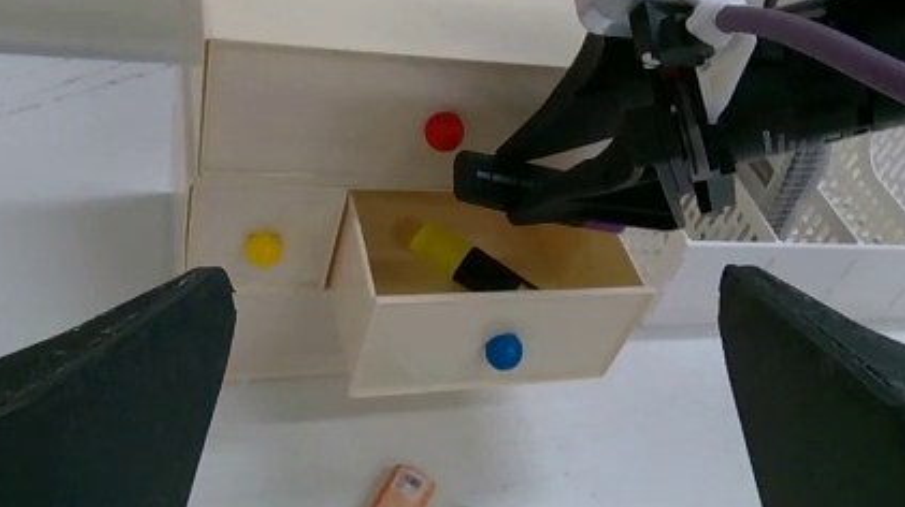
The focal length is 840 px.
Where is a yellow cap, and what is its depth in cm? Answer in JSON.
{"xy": [437, 245], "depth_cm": 49.6}
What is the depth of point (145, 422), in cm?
11.3
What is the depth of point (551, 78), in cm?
41.0
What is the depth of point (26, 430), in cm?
8.6
